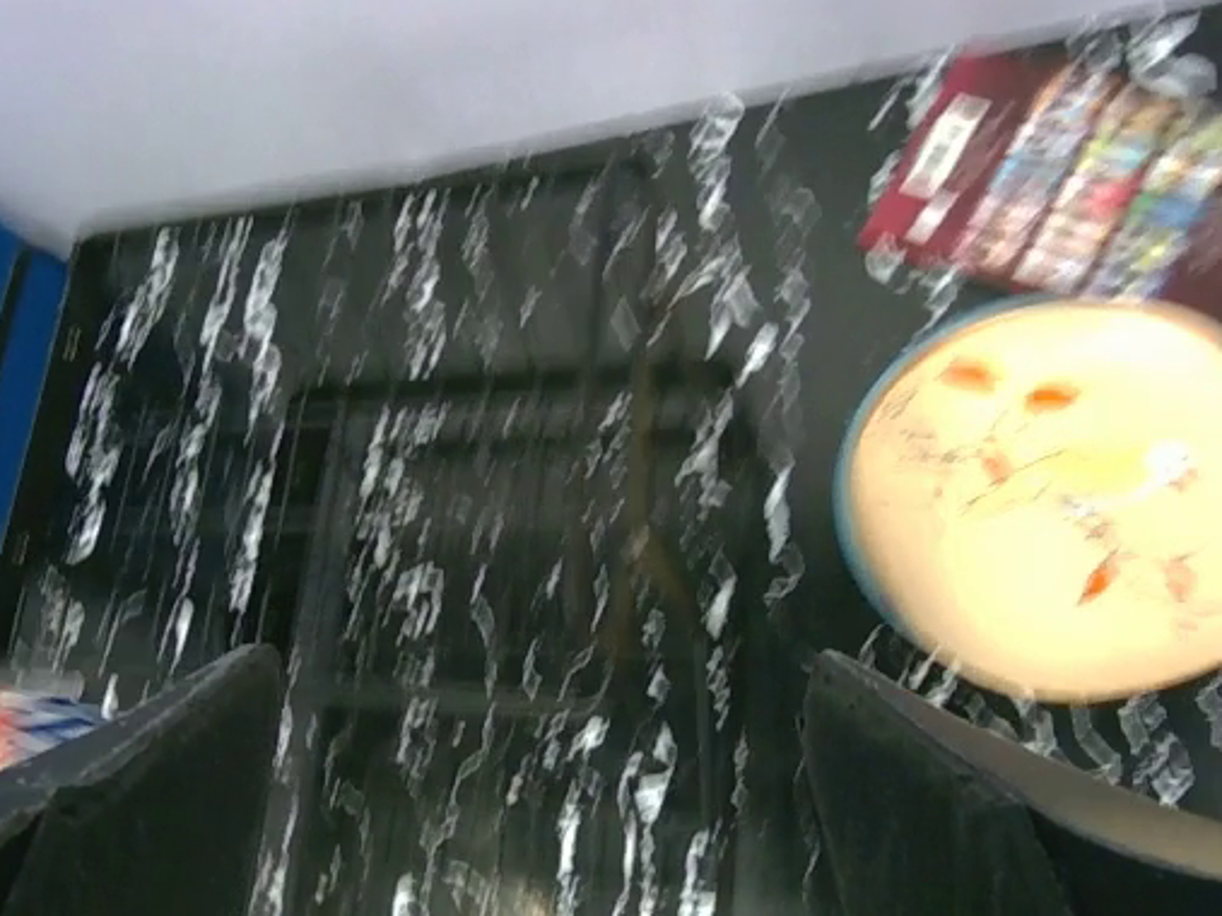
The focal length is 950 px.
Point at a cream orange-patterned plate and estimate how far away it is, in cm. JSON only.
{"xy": [1071, 476], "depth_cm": 47.1}
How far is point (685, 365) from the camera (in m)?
0.582
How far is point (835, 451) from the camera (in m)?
0.535
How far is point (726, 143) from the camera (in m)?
0.618
